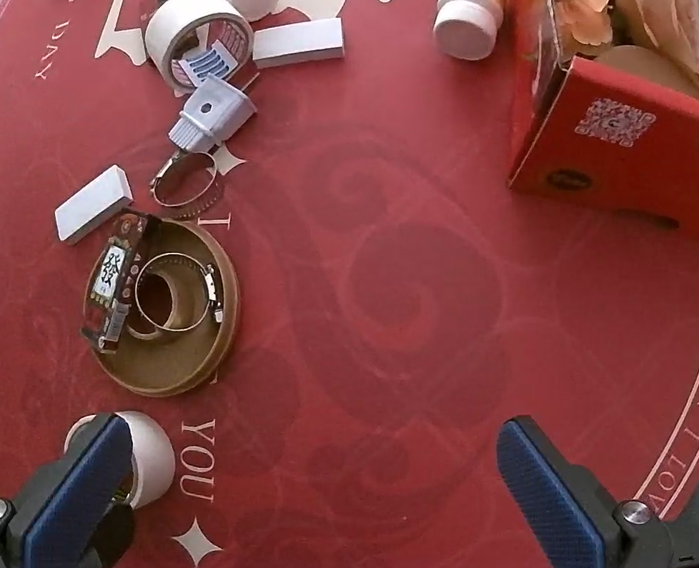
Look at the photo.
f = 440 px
Prompt: Estimate how far point (52, 474) lies from the red cardboard box at (616, 136) in the physical scene. (Unit: centimeters)
Response: The segment joining the red cardboard box at (616, 136) and point (52, 474) has a length of 18.3 cm.

Prompt: How far are point (436, 547) and point (381, 402) from each other? (Unit: centimeters)
Response: Straight-line distance, point (436, 547) to point (381, 402): 7.2 cm.

Prompt: i need the depth for the red cardboard box at (616, 136)
(Unit: centimeters)
Response: From the viewpoint of this photo, the red cardboard box at (616, 136) is 12.4 cm away.

Prompt: What's the range from the camera to point (271, 26)? (Unit: centimeters)
Response: The depth at point (271, 26) is 22.5 cm.

Prompt: Tell me if point (14, 440) is nearer to the camera than 10 cm. Write 1 for yes and 0 for no.
Response: 0

Prompt: what is distance between point (271, 26) and point (568, 431)
(Unit: centimeters)
Response: The estimated distance from point (568, 431) to point (271, 26) is 26.3 cm.

Prompt: I want to know how far point (52, 474) is from the camera. (Unit: centimeters)
Response: The camera's distance to point (52, 474) comes out to 6.9 cm.

